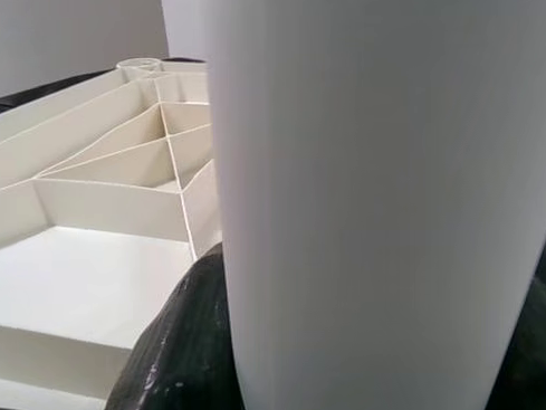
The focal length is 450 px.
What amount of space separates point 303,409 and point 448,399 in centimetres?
1.8

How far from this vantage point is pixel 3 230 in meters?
0.267

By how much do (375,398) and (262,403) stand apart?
15 millimetres

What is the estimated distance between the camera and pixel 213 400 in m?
0.057

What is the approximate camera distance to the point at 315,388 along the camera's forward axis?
5.3 centimetres

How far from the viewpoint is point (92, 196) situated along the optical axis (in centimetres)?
26.9

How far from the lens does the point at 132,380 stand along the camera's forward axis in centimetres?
5.8

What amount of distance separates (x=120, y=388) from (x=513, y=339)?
51 mm

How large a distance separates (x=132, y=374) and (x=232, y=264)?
2.0cm

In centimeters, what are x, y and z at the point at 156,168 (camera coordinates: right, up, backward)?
(-7.8, 2.5, -31.1)

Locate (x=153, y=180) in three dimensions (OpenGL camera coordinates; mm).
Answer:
(-80, 17, -310)

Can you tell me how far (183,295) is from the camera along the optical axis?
0.222 ft

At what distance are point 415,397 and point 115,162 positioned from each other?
276 millimetres

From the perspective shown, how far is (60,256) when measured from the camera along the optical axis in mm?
258

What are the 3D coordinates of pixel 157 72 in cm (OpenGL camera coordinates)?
(-11.1, 12.9, -44.8)

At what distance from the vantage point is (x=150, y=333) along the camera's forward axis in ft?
0.213

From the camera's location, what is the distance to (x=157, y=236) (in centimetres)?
26.7
